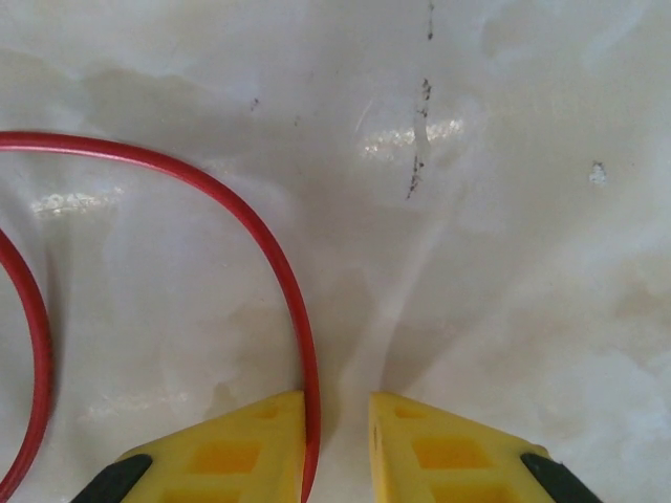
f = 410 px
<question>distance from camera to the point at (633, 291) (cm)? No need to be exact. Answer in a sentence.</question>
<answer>The camera sees the point at (633, 291) at a depth of 10 centimeters.</answer>
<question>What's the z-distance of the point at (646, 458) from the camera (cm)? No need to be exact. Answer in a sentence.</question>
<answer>The camera is separated from the point at (646, 458) by 11 centimeters.</answer>
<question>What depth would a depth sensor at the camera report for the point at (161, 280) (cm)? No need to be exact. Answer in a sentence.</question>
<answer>The picture puts the point at (161, 280) at a depth of 8 centimeters.</answer>
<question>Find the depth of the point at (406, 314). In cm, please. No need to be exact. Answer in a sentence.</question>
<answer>Along the camera's viewing axis, the point at (406, 314) is 9 centimeters out.</answer>
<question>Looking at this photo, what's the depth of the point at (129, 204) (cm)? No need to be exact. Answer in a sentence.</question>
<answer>The point at (129, 204) appears at a camera distance of 8 centimeters.</answer>
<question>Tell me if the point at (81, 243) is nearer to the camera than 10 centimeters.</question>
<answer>Yes.</answer>
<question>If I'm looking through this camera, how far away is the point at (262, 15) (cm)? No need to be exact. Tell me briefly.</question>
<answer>The point at (262, 15) is at a depth of 7 centimeters.</answer>
